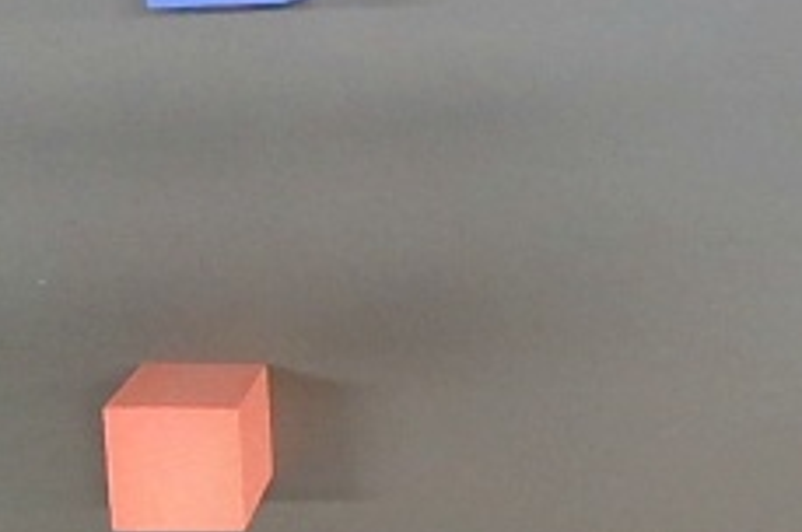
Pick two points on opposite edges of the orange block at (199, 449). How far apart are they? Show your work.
True size ≈ 7.8 cm
Endpoints: (106, 449), (274, 449)
Apparent size = 274 - 106 = 168 px
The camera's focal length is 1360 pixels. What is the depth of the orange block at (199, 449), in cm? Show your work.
Depth = focal length * true size / apparent size = 1360 * 7.8 / 168 = 63.1 cm
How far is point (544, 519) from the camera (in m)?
0.683
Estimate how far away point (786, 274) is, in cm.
65.8
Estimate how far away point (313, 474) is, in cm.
68.0
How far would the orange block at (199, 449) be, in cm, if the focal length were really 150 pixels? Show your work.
Depth = focal length * true size / apparent size = 150 * 7.8 / 168 = 7.0 cm
